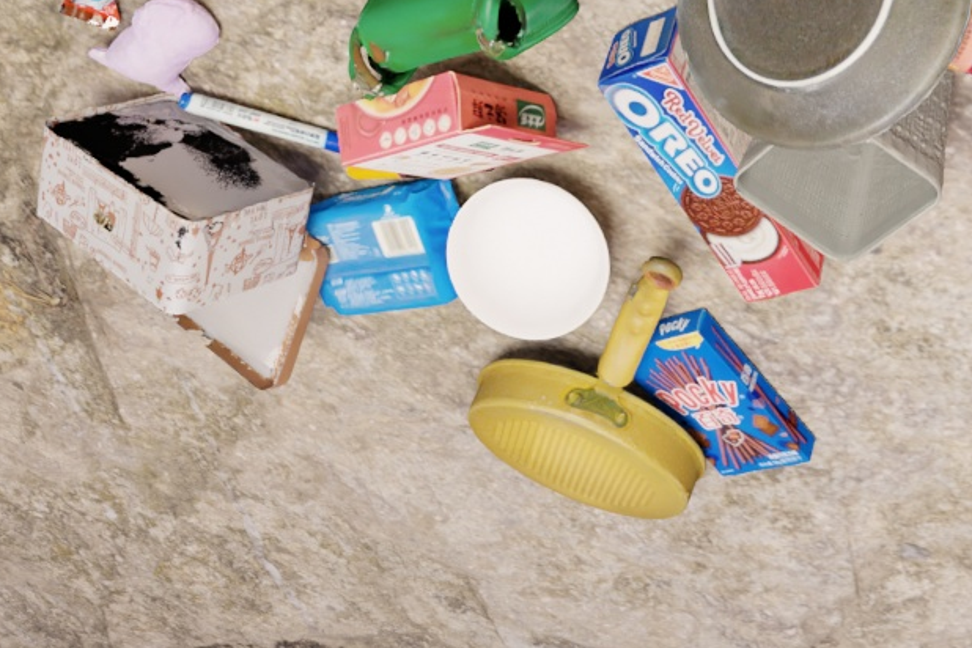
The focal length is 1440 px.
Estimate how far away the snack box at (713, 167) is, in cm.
94.1
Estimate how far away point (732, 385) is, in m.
1.108
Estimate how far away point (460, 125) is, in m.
0.948
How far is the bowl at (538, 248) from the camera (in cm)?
104.1
